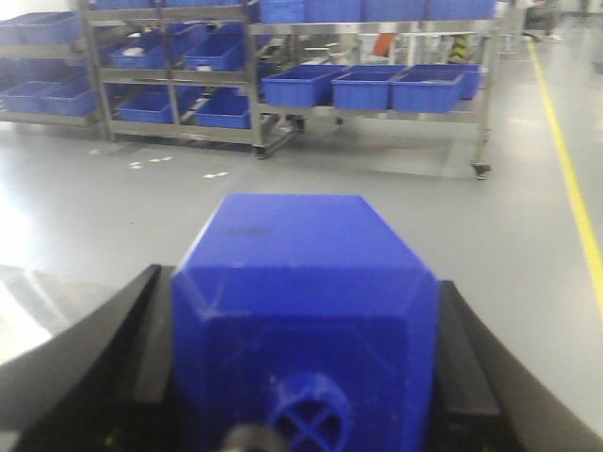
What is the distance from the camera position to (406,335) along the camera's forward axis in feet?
0.24

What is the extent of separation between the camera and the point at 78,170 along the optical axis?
3.16 m

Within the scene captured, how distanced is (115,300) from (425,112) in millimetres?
2629

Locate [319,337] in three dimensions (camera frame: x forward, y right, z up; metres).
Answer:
(0.073, 0.005, -0.021)

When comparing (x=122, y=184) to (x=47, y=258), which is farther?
(x=122, y=184)

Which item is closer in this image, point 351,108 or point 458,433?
point 458,433

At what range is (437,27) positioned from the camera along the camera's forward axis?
2423 millimetres

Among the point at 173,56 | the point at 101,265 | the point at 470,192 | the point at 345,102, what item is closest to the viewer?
the point at 101,265

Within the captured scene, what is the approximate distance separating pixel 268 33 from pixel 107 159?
4.825 ft

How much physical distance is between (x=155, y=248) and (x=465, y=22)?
6.257 feet

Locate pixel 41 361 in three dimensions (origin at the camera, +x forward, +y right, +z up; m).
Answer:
(0.072, -0.039, -0.024)

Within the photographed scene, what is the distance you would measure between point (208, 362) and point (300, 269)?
0.069 feet

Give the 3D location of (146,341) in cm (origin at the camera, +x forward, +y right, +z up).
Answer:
(9.0, -2.8, -2.7)

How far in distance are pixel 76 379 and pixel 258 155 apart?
3146mm

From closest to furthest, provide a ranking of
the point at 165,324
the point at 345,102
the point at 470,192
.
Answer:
the point at 165,324, the point at 470,192, the point at 345,102

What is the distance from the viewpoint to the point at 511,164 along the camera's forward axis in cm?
280.9

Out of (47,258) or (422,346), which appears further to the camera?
(47,258)

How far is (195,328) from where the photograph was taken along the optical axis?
0.07 m

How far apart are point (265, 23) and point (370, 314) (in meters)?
2.97

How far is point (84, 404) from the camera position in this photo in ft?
0.22

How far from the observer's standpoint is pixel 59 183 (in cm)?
297.4

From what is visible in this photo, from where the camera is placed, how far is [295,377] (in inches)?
2.93

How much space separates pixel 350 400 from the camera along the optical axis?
0.07 meters
